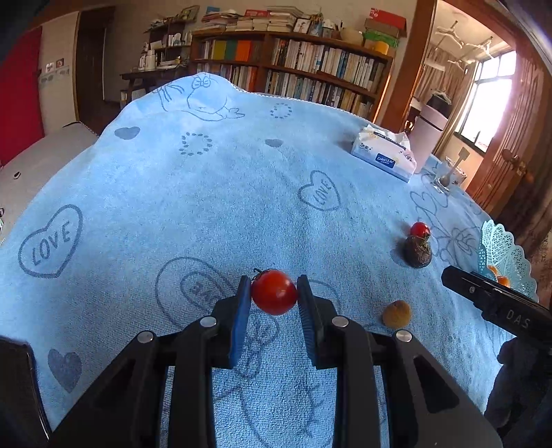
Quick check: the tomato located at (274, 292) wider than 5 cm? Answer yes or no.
no

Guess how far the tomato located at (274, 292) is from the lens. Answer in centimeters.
It's about 11.2 cm away.

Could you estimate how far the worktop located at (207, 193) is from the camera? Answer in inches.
That's 8.6 in.

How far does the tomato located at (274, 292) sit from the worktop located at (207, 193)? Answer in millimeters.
approx 147 mm

